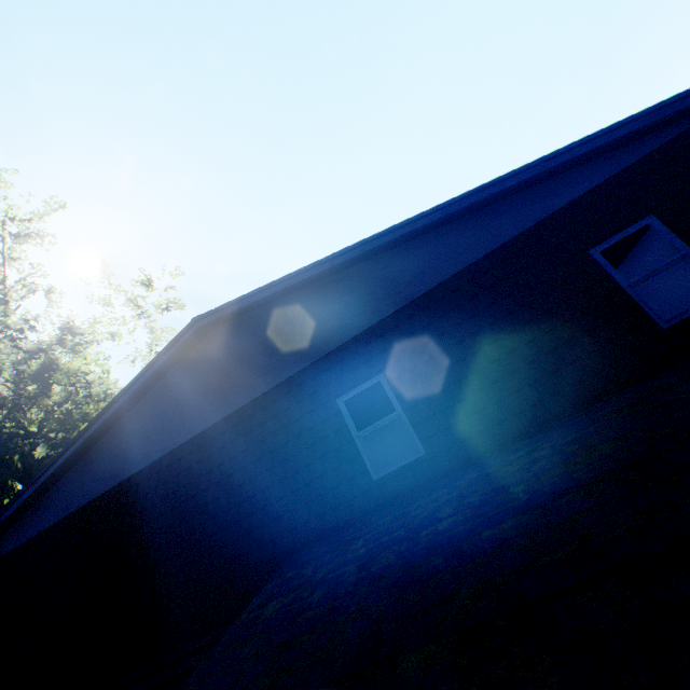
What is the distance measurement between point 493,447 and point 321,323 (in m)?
3.90

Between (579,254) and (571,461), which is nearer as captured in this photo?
(571,461)

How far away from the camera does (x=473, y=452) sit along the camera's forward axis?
5.58 meters

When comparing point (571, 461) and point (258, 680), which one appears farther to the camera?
point (571, 461)

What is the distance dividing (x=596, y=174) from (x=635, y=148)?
0.69m

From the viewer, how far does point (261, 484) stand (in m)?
6.79

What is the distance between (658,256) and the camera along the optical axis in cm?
855

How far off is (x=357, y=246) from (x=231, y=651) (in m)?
6.17

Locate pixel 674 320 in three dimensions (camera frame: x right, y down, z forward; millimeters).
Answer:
(4814, -355, 5043)

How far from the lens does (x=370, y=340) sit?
6695 millimetres

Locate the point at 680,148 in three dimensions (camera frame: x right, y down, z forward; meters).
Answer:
(5.42, -3.17, 5.57)

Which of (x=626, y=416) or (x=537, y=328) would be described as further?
(x=537, y=328)

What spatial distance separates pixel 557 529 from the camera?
2.74m

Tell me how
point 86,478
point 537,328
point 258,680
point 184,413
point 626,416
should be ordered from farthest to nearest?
point 86,478, point 184,413, point 537,328, point 626,416, point 258,680

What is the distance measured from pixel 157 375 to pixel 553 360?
824 centimetres

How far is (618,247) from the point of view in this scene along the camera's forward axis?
8.52m

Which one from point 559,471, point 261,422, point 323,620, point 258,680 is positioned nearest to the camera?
point 258,680

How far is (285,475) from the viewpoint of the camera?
21.8 feet

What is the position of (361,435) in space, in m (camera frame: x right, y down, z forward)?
(0.31, 1.66, 6.35)

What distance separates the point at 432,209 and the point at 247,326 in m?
4.60

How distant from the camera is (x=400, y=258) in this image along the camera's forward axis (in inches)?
271

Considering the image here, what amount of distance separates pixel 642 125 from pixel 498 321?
12.0 feet

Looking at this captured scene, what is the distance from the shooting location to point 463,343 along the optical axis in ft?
19.9
